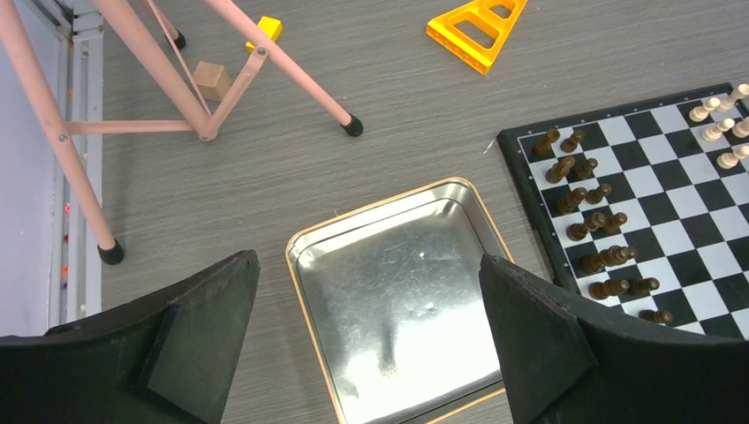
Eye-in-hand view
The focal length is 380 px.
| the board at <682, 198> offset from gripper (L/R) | Right by 323mm. |
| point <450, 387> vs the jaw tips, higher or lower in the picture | Lower. |
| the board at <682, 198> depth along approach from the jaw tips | 181mm. |
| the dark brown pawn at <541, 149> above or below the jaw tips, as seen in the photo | Above. |
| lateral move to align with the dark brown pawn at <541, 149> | Right by 180mm. |
